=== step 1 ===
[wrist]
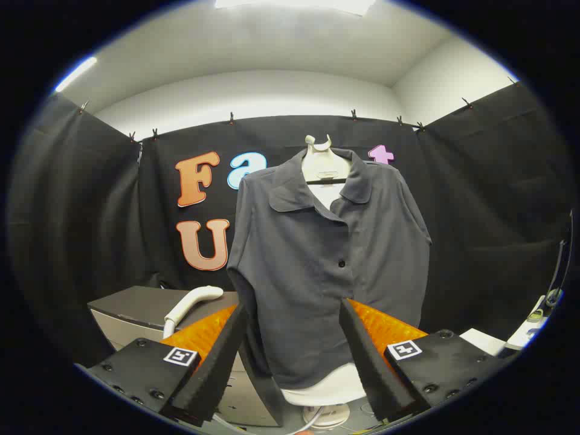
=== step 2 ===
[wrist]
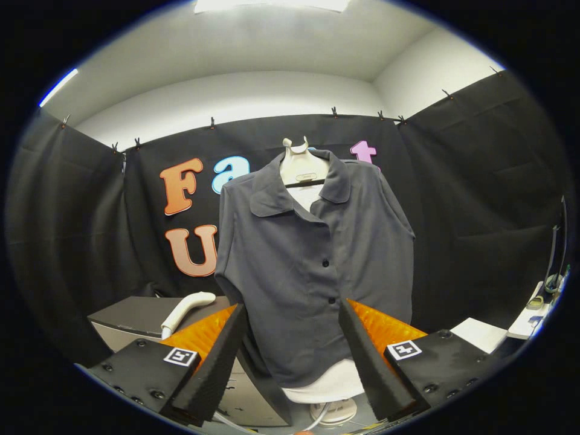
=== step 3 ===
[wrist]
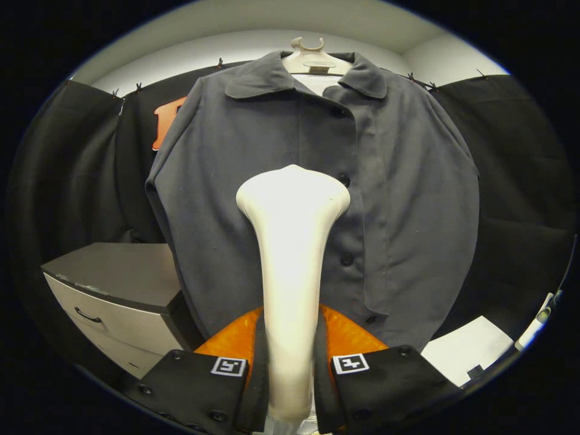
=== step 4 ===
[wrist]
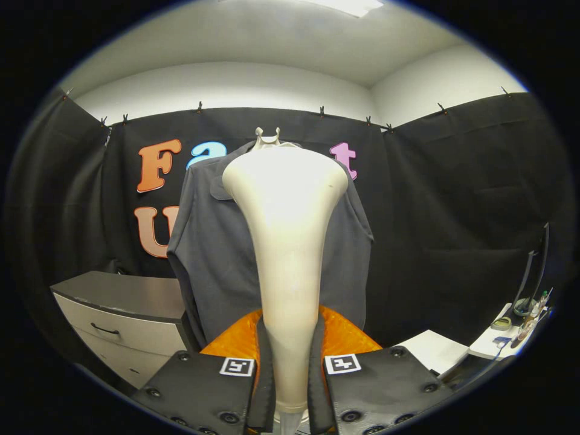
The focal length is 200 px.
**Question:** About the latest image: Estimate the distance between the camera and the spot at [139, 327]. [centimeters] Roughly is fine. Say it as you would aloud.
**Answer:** twenty-nine centimetres

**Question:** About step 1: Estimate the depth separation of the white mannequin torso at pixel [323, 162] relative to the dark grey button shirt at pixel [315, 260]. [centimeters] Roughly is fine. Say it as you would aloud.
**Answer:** six centimetres

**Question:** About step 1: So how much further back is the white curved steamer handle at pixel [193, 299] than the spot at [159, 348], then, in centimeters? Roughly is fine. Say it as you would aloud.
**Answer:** forty-one centimetres

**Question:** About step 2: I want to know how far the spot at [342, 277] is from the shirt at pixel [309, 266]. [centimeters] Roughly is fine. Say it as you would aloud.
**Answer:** eight centimetres

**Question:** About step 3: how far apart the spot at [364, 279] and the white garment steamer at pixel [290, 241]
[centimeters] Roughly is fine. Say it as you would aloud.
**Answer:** thirteen centimetres

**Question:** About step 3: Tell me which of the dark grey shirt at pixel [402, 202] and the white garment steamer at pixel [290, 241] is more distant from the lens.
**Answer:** the dark grey shirt

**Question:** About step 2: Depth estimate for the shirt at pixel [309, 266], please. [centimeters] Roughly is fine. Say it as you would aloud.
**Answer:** forty-one centimetres

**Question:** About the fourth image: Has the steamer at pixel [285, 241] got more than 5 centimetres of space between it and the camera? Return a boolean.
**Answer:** true

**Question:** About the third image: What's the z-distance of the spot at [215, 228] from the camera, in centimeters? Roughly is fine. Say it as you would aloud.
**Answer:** twenty centimetres

